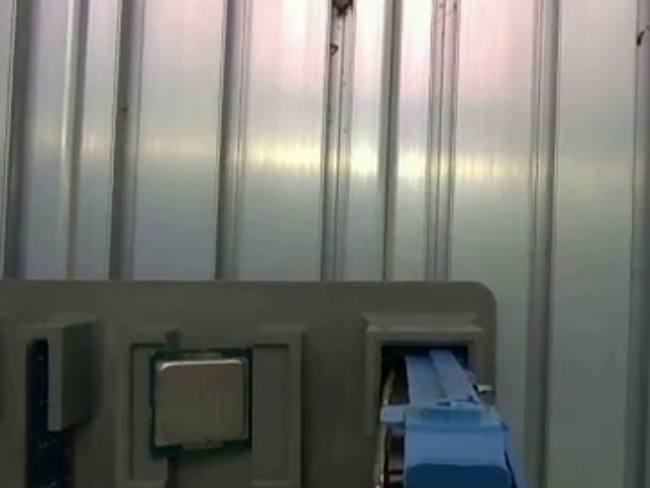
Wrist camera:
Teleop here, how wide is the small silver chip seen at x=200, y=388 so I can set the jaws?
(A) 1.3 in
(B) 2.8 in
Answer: A
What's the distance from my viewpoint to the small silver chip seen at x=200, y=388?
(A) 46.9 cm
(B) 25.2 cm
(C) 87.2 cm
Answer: B
